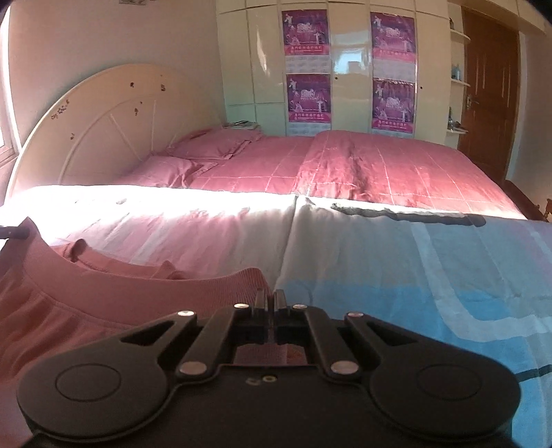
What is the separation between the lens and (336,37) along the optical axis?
1.676 metres

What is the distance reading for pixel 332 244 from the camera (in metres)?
0.270

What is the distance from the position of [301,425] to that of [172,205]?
369 mm

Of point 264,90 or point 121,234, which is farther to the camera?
point 264,90

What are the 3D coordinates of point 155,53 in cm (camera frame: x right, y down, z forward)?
(-76.6, -117.3, 119.0)

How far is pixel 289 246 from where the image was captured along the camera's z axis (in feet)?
0.895

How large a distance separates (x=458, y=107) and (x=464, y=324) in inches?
114.01

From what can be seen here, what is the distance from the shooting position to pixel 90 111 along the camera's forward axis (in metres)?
0.839

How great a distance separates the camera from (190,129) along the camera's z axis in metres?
1.698

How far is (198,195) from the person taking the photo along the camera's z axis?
38.5 centimetres

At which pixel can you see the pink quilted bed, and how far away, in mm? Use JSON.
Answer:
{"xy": [380, 165], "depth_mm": 1060}

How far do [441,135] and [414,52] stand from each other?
33.99 inches

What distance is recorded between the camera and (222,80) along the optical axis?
2061 millimetres

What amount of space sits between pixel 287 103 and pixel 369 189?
1.672 metres

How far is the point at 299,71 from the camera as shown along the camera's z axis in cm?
193.7

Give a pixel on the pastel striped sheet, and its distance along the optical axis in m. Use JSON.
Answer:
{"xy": [431, 276], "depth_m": 0.221}

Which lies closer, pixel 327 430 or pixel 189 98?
pixel 327 430

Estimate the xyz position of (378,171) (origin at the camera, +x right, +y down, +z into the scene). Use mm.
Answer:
(429, -285, 1004)

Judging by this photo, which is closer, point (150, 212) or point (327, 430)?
point (327, 430)
